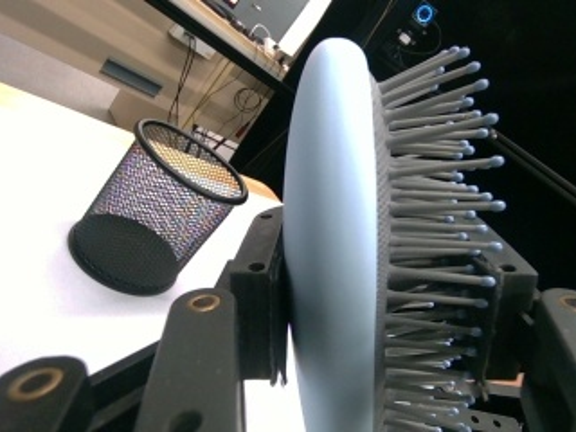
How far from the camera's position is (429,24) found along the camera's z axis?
139.4cm

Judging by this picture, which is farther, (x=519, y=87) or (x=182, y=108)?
(x=182, y=108)

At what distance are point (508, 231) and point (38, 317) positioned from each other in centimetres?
119.4

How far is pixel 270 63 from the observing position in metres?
1.68

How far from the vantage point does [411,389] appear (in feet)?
0.27

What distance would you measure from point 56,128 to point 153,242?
208mm

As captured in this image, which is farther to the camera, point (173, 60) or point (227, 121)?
point (227, 121)

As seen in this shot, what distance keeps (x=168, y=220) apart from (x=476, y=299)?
21.8 centimetres

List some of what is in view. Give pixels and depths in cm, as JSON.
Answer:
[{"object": "bristles", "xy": [431, 270], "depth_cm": 8.6}]

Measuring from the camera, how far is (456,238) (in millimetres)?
87

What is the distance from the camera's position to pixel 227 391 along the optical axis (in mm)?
54

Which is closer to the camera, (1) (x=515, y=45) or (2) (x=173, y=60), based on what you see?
(1) (x=515, y=45)

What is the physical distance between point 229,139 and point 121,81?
0.52m

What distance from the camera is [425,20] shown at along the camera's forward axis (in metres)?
1.39

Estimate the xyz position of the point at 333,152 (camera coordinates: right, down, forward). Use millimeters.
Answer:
(9, -12, 75)

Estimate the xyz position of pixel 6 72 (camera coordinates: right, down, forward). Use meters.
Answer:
(-1.165, -0.596, 1.728)

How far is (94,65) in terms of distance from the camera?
1.39m

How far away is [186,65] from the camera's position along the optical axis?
59.42 inches
